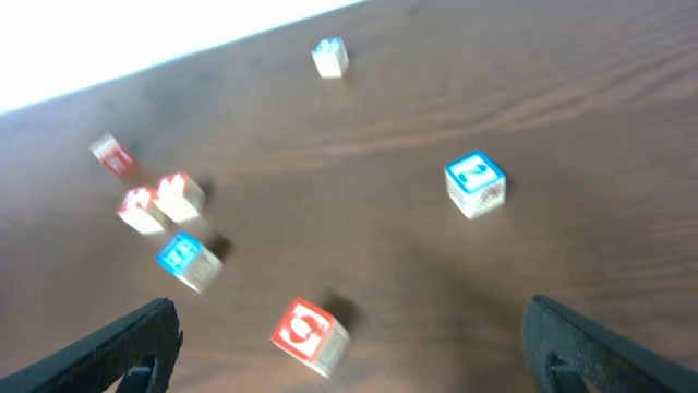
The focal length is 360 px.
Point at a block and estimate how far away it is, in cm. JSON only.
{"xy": [476, 180], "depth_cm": 23.8}
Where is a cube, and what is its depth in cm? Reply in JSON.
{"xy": [331, 58], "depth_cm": 41.5}
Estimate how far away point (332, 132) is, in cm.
36.5
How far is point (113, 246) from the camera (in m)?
0.358
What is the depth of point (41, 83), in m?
0.716
